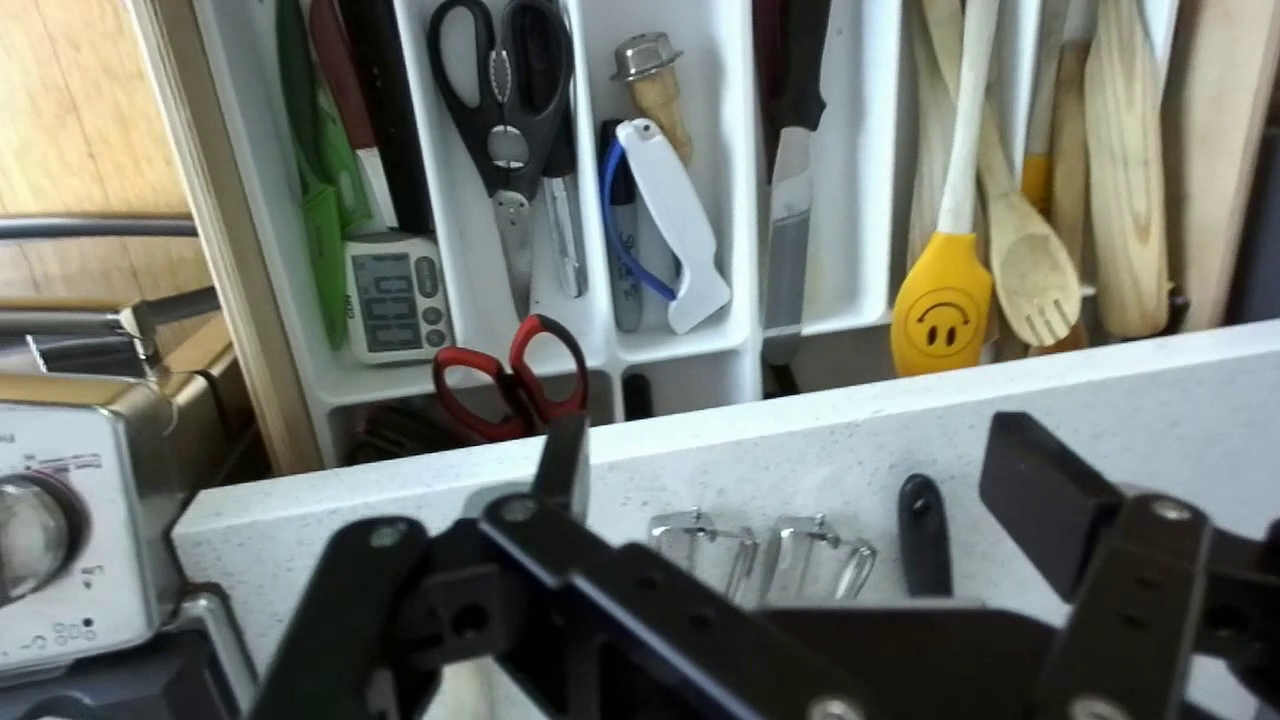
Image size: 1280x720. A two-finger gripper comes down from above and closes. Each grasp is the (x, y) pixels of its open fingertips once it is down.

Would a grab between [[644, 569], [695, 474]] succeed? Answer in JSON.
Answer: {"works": true}

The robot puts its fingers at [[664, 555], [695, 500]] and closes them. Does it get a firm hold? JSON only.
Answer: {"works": true}

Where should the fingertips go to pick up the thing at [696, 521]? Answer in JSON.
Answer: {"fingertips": [[659, 559], [702, 493]]}

